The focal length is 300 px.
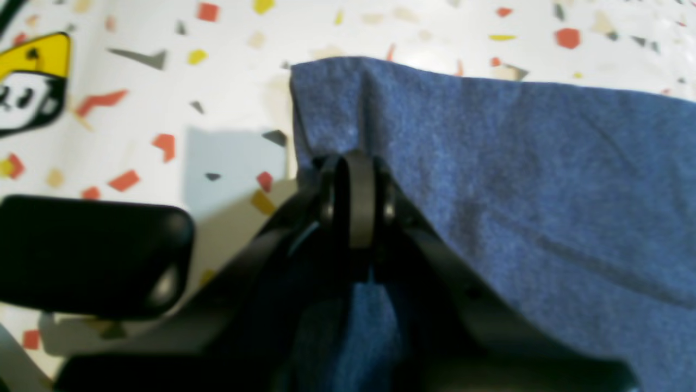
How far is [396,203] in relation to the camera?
95 millimetres

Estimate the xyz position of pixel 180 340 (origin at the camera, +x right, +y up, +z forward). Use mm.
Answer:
(-30, -24, 51)

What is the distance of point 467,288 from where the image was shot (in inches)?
2.54

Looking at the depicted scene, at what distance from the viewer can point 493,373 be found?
40 millimetres

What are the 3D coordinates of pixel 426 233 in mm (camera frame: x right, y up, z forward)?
(20, -10, 83)

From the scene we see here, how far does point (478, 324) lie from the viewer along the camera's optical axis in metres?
0.056

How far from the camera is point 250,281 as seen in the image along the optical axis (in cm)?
6.5

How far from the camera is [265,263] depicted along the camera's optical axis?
2.81 inches

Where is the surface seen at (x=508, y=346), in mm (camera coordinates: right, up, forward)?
(27, -26, 52)

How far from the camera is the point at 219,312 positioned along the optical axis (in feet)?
0.187

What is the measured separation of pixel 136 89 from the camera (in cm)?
12.8

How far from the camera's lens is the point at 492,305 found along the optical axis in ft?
0.199
